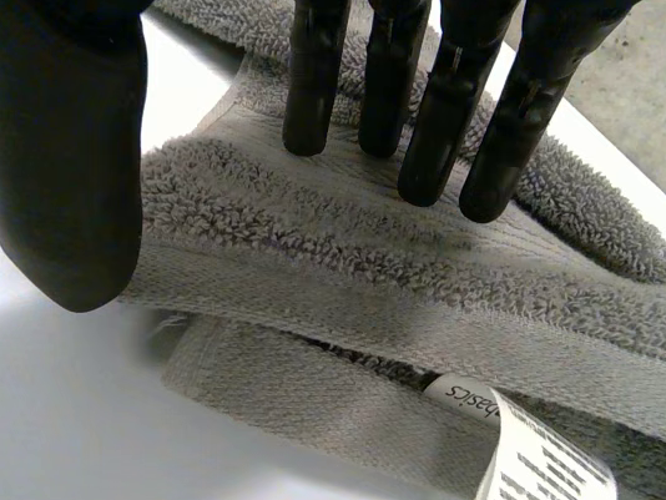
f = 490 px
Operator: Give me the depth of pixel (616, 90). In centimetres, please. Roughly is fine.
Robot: Pixel (616, 90) sits about 57 centimetres away.
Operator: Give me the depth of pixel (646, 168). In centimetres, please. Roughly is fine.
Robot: Pixel (646, 168) sits about 56 centimetres away.
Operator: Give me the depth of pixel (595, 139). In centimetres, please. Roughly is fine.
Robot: Pixel (595, 139) sits about 56 centimetres away.
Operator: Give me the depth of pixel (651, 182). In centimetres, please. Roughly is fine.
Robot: Pixel (651, 182) sits about 56 centimetres away.
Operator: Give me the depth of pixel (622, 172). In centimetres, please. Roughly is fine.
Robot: Pixel (622, 172) sits about 53 centimetres away.
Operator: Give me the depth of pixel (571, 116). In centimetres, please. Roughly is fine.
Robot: Pixel (571, 116) sits about 57 centimetres away.
